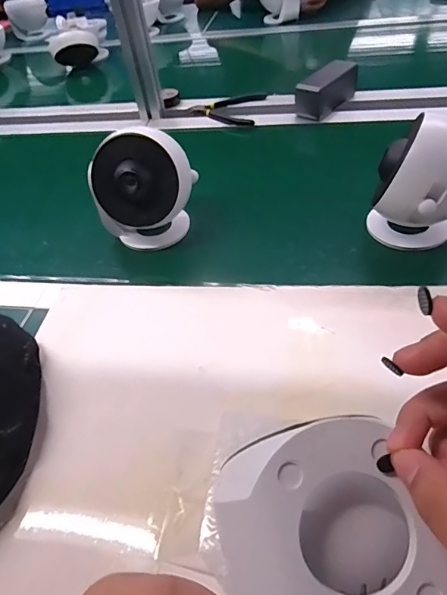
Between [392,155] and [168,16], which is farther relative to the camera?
[168,16]

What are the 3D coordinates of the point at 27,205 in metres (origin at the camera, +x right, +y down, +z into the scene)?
(-0.390, -0.183, 0.851)

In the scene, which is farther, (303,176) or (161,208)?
(303,176)

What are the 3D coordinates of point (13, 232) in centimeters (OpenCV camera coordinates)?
(-41.2, -12.7, 83.8)

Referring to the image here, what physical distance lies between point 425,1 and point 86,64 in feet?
3.37

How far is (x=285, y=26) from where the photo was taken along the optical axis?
1164mm

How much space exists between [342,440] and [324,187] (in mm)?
653

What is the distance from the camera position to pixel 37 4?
131.3cm

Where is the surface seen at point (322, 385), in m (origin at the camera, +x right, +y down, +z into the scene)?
(0.086, 0.076, 0.370)

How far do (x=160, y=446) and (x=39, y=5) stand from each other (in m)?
1.50

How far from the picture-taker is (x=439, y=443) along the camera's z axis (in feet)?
0.60

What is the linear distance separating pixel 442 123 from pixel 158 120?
21.40 inches

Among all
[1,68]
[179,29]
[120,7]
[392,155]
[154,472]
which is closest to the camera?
[154,472]

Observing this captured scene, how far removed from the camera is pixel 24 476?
1.115 ft

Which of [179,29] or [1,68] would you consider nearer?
[1,68]

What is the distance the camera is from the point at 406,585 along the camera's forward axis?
17.4 cm

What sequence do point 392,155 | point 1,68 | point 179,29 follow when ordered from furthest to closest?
point 179,29, point 1,68, point 392,155

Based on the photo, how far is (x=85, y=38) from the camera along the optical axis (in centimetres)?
104.3

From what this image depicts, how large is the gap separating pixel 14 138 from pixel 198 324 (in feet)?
2.09

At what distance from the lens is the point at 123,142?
0.48 metres

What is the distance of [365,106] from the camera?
30.24 inches

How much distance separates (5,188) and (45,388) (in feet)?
1.91

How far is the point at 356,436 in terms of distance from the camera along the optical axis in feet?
0.62
